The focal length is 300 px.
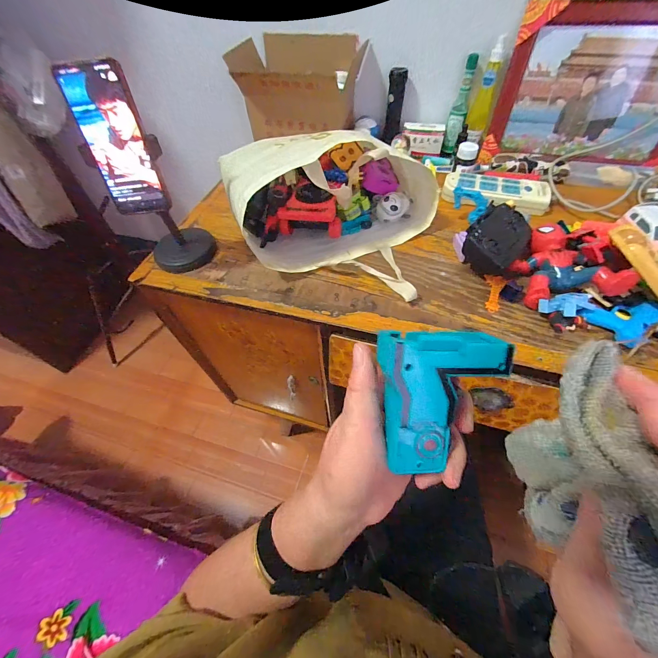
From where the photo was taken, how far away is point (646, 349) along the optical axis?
41.5cm

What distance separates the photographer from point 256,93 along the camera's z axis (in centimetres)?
65.3

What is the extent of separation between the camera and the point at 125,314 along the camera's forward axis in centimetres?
140.4

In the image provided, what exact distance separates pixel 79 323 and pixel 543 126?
5.788 feet

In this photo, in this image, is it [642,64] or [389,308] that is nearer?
[389,308]

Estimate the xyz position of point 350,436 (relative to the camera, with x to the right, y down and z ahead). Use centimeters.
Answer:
(1.3, 6.7, 18.6)

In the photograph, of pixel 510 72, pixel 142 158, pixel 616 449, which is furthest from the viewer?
pixel 510 72

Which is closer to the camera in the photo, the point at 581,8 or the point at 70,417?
the point at 581,8

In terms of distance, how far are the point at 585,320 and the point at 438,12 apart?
0.674 metres

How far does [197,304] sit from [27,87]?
2.776 feet

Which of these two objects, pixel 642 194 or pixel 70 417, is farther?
pixel 70 417

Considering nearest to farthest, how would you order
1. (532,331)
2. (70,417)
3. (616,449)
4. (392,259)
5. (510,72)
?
(616,449) → (532,331) → (392,259) → (510,72) → (70,417)

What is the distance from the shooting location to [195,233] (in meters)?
0.595

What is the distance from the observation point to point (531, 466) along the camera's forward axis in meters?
0.165

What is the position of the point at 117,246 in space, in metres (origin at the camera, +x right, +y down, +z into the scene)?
(-0.879, -0.341, 1.240)

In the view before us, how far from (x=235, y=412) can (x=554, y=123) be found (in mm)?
1329

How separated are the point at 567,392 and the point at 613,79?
0.840 metres

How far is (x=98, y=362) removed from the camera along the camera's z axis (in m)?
1.414

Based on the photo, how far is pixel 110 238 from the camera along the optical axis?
1.215 m

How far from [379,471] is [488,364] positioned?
3.71 inches

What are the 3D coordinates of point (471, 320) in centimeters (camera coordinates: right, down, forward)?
(21.9, -1.3, 46.0)

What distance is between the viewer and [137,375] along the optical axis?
4.789ft

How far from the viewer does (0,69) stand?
2.494 ft
